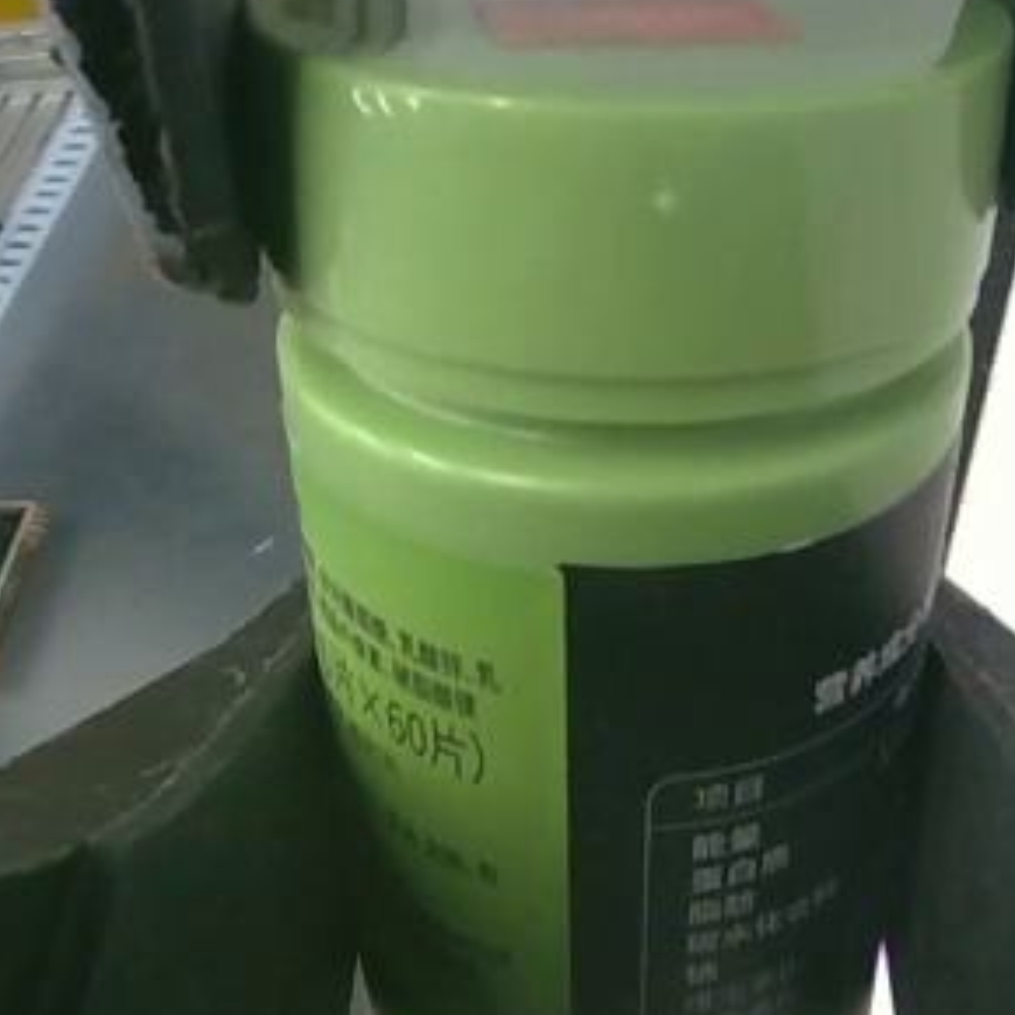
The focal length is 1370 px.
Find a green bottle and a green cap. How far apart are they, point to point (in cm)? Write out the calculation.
Green bottle: pixel (631, 260), depth ≈ 7.4 cm
Green cap: pixel (617, 173), depth ≈ 7.2 cm
Offset across the image ≈ 0.4 cm
Depth offset = 7.4 − 7.2 = 0.2 cm
Total distance = √(offset across the image² + depth offset²) = √(0.4² + 0.2²) = 0.4 cm
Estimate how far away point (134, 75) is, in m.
0.073
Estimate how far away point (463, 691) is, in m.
0.091
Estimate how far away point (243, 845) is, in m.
0.090
